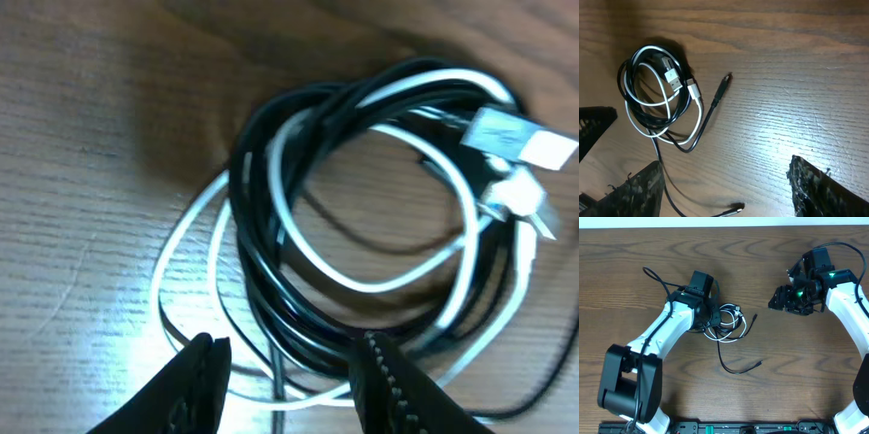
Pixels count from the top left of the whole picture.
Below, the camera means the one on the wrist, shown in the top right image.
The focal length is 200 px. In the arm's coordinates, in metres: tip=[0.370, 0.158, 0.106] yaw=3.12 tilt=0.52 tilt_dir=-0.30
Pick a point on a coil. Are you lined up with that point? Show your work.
Coil: at (657, 96)
Going straight down, the gripper lands at: (779, 113)
Offset right in the picture ≈ -0.168 m
Offset up in the picture ≈ -0.004 m
Picture right, in the arm's axes = (cos(yaw), sin(yaw)) = (cos(3.12), sin(3.12)) = (-1.000, 0.022)
Picture up, in the arm's axes = (-sin(yaw), cos(yaw)) = (-0.022, -1.000)
Move = offset right × picture right + offset up × picture up = -0.168 × (-1.000, 0.022) + (-0.004) × (-0.022, -1.000) = (0.168, 0.000) m
Goal = tip + move = (0.370, 0.158) + (0.168, 0.000) = (0.538, 0.158) m
Length of the move = √(0.168² + 0.000²) = 0.168 m
Lined up (within 0.02 m)? 0.168 ≥ 0.02, so no
